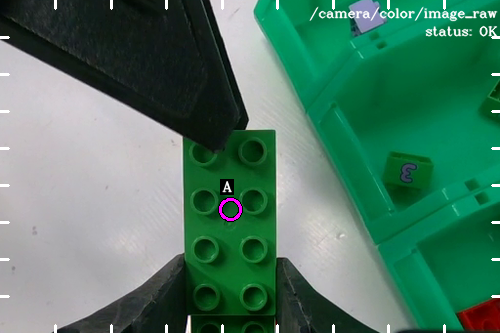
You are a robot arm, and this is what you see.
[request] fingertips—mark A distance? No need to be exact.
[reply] I'd put it at 0.04 metres.
